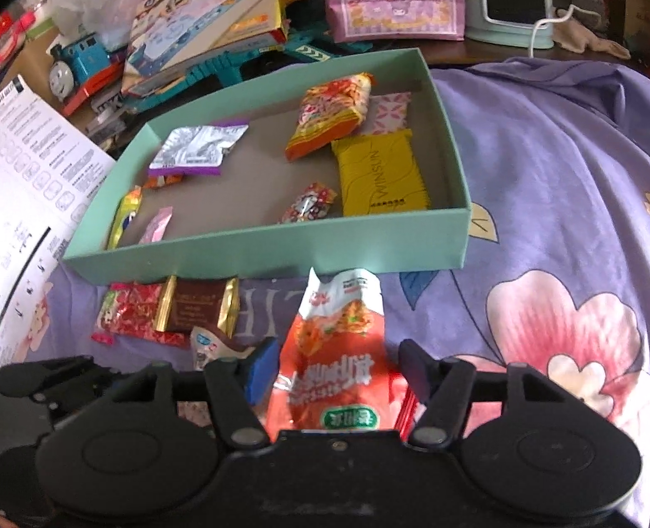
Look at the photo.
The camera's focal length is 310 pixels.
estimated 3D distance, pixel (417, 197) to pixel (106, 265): 280 mm.
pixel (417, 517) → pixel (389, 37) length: 532 mm.
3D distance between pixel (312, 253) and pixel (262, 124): 240 mm.
